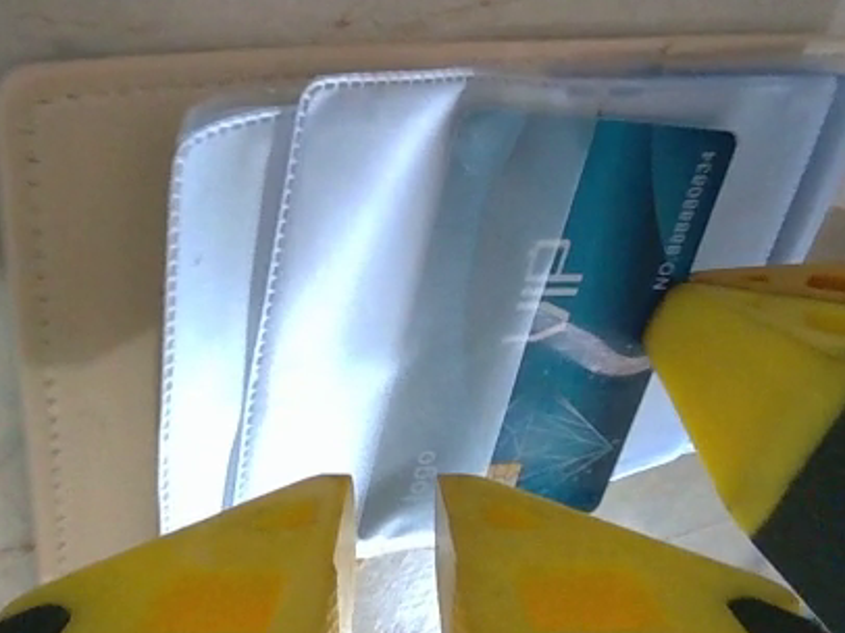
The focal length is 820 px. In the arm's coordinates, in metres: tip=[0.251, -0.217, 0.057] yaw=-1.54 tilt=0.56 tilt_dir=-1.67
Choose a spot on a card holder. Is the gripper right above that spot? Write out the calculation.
Card holder: pixel (356, 248)
Spot straight below the gripper: (260, 343)
Error right in the picture ≈ 0.015 m
Error up in the picture ≈ 0.012 m
Picture right, in the arm's axes = (cos(yaw), sin(yaw)) = (cos(-1.54), sin(-1.54)) = (0.031, -1.000)
Picture up, in the arm's axes = (-sin(yaw), cos(yaw)) = (1.000, 0.031)
Move = error right × picture right + error up × picture up = 0.015 × (0.031, -1.000) + 0.012 × (1.000, 0.031) = (0.012, -0.015) m
Goal = tip + move = (0.251, -0.217) + (0.012, -0.015) = (0.263, -0.232) m
Distance to move = √(0.012² + (-0.015)²) = 0.019 m
Lined up (within 0.02 m)? 0.019 < 0.02, so yes
